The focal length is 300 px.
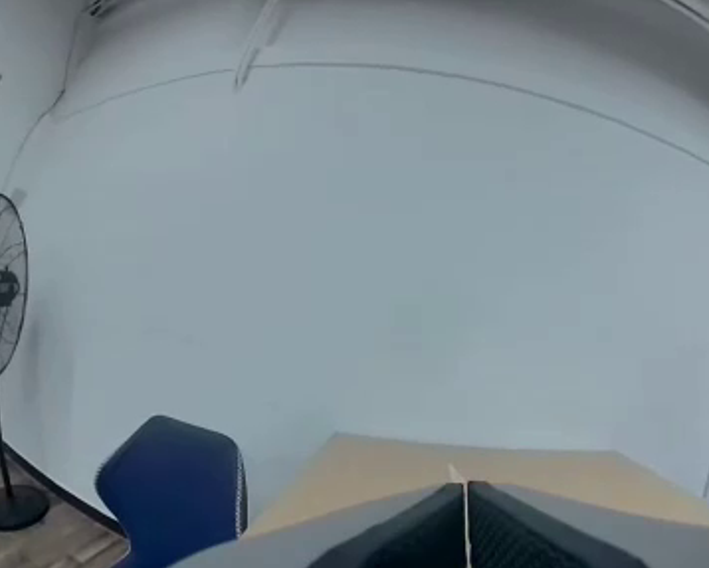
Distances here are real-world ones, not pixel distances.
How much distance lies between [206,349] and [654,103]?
7.120ft

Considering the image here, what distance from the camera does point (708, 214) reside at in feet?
2.342

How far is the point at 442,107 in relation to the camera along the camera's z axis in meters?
1.035

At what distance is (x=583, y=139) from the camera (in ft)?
2.956

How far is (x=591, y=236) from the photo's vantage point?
0.828 metres

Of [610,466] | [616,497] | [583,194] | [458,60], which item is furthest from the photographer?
[458,60]

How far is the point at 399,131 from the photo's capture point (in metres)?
1.045

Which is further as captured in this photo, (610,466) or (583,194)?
(583,194)

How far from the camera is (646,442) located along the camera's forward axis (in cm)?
63.3

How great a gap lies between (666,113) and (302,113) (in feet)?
5.385

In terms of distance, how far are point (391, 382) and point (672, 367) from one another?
1.072 metres

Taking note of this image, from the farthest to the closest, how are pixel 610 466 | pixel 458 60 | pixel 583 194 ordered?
pixel 458 60
pixel 583 194
pixel 610 466

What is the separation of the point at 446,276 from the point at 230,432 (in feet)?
2.949

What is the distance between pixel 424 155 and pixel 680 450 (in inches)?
60.37

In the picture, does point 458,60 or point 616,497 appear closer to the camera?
point 616,497

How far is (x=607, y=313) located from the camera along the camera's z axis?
30.18 inches

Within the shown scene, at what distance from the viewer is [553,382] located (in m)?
0.770

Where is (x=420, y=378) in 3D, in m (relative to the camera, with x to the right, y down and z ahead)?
(0.193, 0.292, 0.871)

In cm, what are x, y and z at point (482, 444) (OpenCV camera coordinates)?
(37.6, 50.7, 78.8)

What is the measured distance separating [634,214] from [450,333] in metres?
0.869

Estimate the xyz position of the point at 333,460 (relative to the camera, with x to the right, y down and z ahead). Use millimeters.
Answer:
(-74, 432, 690)

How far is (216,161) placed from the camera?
1.179 metres

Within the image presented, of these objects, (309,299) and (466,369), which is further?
(309,299)
